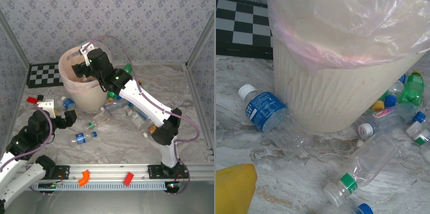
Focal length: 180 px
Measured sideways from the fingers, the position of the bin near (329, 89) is 0.018 m left.
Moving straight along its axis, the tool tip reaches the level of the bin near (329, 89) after 0.166 m.
